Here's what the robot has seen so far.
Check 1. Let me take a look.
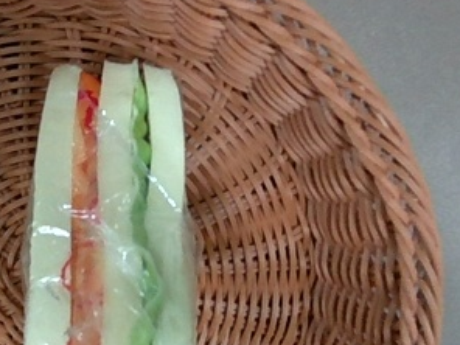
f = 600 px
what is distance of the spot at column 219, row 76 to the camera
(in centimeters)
23.6 centimeters
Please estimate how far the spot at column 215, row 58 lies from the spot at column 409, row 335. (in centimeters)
12.4 centimeters
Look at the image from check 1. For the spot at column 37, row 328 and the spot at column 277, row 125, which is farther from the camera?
The spot at column 277, row 125
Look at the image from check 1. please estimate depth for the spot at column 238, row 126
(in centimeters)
24.3 centimeters
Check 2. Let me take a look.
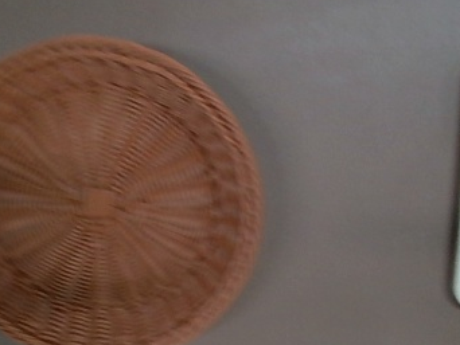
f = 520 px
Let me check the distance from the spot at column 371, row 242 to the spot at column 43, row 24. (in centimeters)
37.5 centimeters
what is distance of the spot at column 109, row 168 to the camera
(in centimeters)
48.1 centimeters
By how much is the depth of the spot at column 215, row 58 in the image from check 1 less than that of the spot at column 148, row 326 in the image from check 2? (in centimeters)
24.9 centimeters
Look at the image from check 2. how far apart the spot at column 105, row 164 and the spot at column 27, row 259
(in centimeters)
12.0 centimeters
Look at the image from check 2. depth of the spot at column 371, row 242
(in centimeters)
53.0 centimeters
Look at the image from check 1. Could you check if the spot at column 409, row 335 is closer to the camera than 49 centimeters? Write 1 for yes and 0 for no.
1
